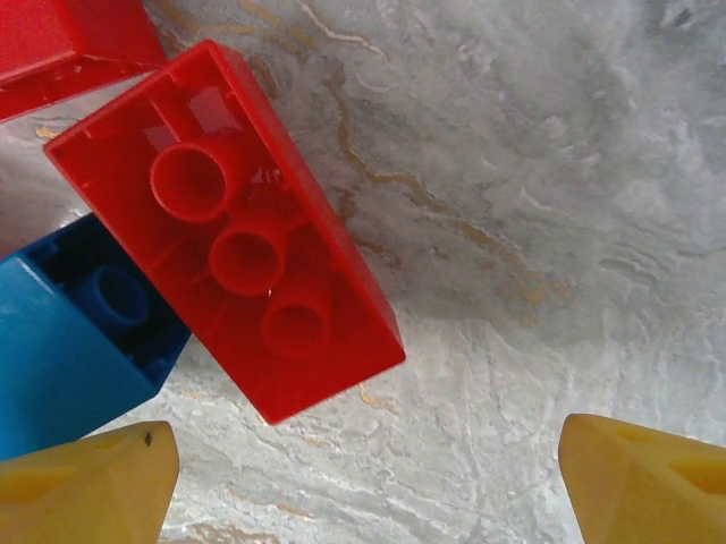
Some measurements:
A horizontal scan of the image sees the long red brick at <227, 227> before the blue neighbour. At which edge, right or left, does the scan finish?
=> Left
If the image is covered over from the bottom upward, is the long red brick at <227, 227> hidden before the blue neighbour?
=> No
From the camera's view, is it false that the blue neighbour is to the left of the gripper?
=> No
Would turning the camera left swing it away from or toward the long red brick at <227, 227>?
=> Toward
